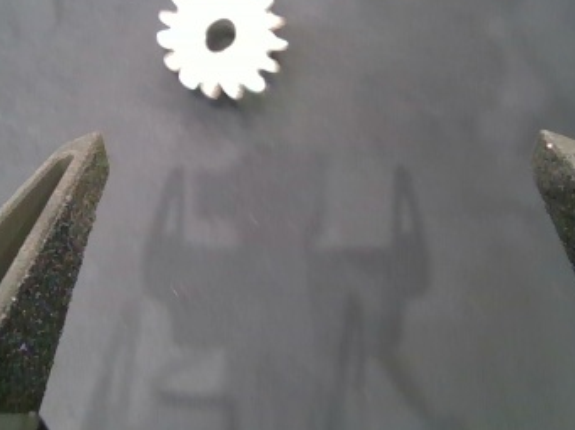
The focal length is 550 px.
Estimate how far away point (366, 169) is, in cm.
25.5
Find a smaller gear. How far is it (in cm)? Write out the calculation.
Pixel: (218, 37)
Opposite edges: (160, 13), (269, 54)
Span in the image = sqrt((269 - 160)^2 + (54 - 13)^2) = 116 px
True span ≈ 4.8 cm
Depth = focal length * true span / span in the image = 550 * 4.8 / 116 = 22.8 cm
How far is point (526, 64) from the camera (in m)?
0.254
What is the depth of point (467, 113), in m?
0.255
